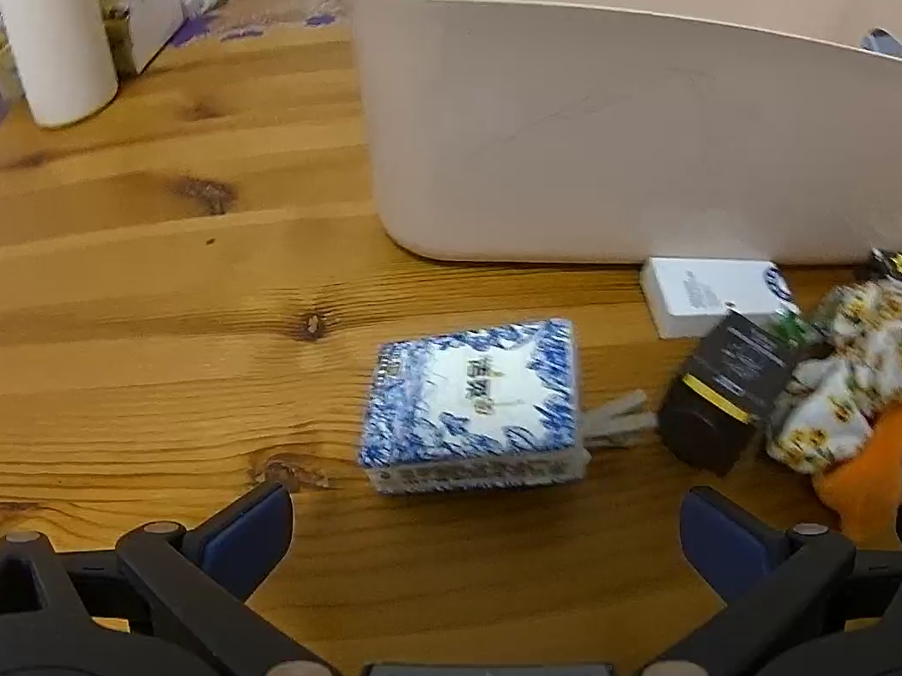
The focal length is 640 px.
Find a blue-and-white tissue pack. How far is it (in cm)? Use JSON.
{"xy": [480, 407], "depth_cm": 17.9}
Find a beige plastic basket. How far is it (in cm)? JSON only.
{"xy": [590, 81], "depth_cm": 18.5}
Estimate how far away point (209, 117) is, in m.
0.34
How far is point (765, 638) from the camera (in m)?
0.07
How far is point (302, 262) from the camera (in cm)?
26.0
